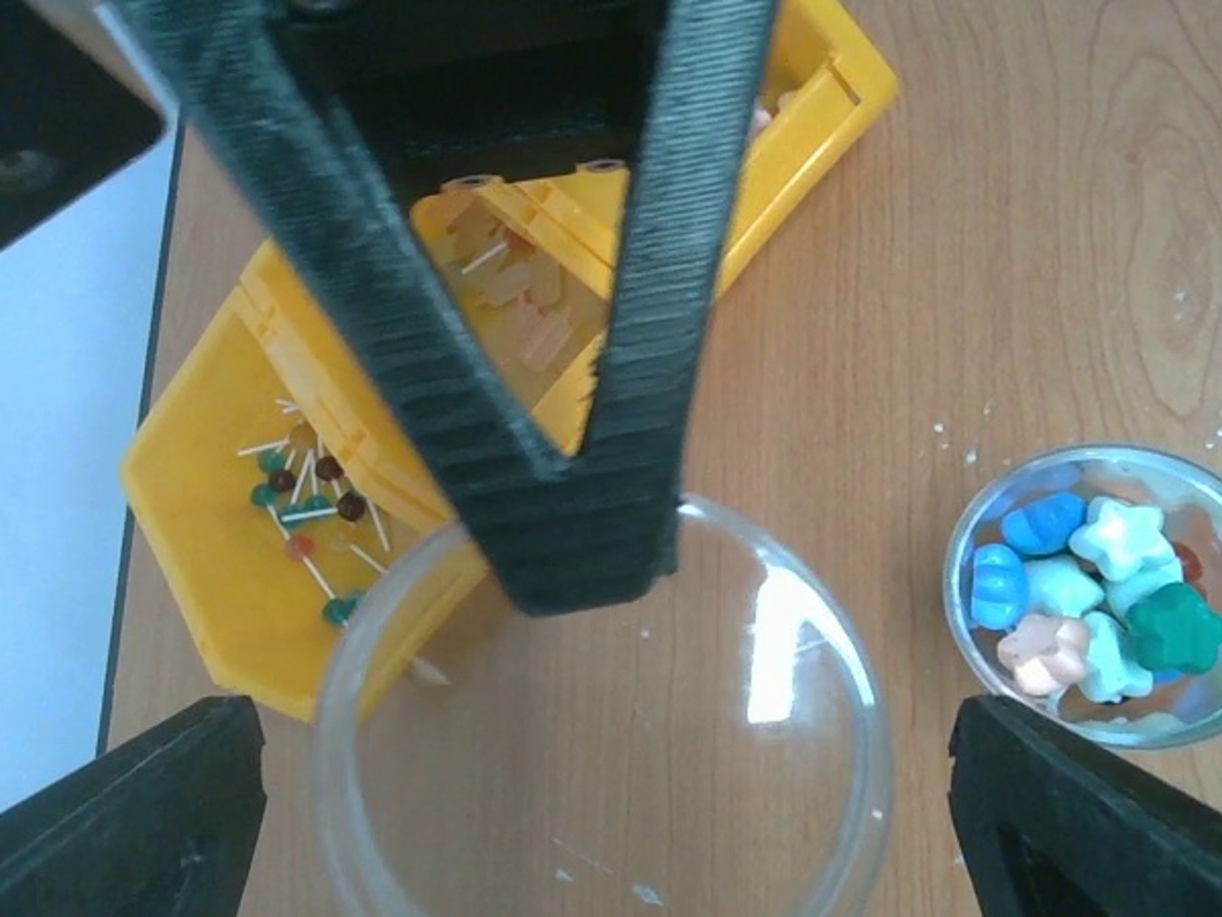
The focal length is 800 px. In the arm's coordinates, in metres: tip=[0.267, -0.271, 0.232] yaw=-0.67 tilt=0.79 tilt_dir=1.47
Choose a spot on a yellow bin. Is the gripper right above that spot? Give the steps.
Yellow bin: pixel (257, 573)
Spot straight below the gripper: (904, 669)
Gap right in the picture ≈ -0.302 m
Gap up in the picture ≈ 0.041 m
Picture right, in the arm's axes = (cos(yaw), sin(yaw)) = (cos(-0.67), sin(-0.67)) = (0.784, -0.621)
Picture up, in the arm's axes = (-sin(yaw), cos(yaw)) = (0.621, 0.784)
Move = gap right × picture right + gap up × picture up = -0.302 × (0.784, -0.621) + 0.041 × (0.621, 0.784) = (-0.211, 0.220) m
Goal = tip + move = (0.267, -0.271) + (-0.211, 0.220) = (0.056, -0.051) m
Length of the move = √((-0.211)² + 0.220²) = 0.305 m
Lined up (within 0.02 m)? 0.305 ≥ 0.02, so no
